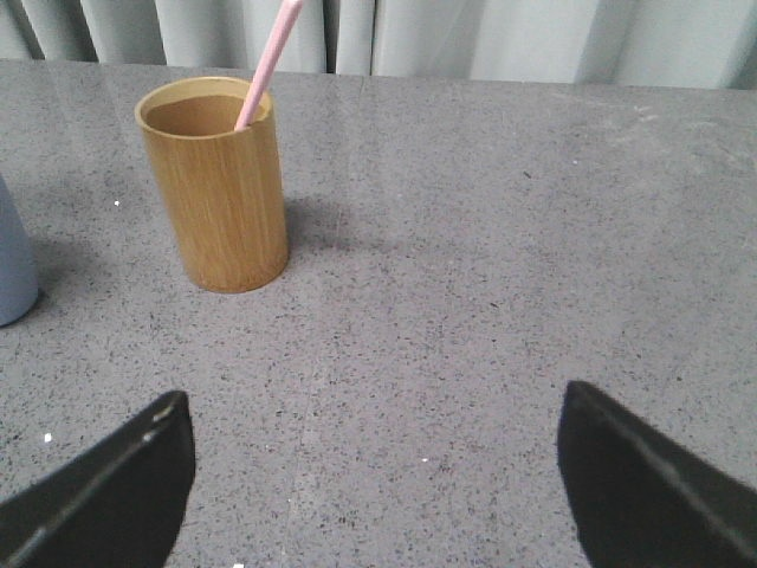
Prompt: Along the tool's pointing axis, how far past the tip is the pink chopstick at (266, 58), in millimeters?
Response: In the gripper's forward direction, the gap from the tips to the pink chopstick at (266, 58) measures 225 millimeters.

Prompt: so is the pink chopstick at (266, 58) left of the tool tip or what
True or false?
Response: True

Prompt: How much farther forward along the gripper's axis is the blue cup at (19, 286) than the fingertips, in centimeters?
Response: Projected onto the approach axis, the distance from the fingertips to the blue cup at (19, 286) comes to 26.1 centimeters.

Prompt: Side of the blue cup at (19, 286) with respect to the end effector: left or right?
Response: To center on the blue cup at (19, 286), the arm must translate left.

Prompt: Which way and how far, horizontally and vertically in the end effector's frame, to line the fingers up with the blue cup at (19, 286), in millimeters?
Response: To line the gripper up with the blue cup at (19, 286) in its own frame, it should move 240 millimeters left and 76 millimeters down.

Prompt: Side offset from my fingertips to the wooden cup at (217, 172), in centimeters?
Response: The left/right gap between the gripper fingers and the wooden cup at (217, 172) measures 9.8 centimeters left.

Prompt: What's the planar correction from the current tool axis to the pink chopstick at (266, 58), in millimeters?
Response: The alignment correction needed for the pink chopstick at (266, 58) in the tool frame is 61 millimeters left and 67 millimeters up.

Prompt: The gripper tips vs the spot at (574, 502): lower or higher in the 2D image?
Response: The gripper tips are higher in the 2D image.

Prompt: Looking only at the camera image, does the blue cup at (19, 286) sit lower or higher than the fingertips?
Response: In the camera image, the blue cup at (19, 286) appears higher than the fingertips.

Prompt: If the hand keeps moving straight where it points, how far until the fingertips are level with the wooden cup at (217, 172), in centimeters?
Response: The axial distance from the jaws to the wooden cup at (217, 172) is 24.6 centimeters.

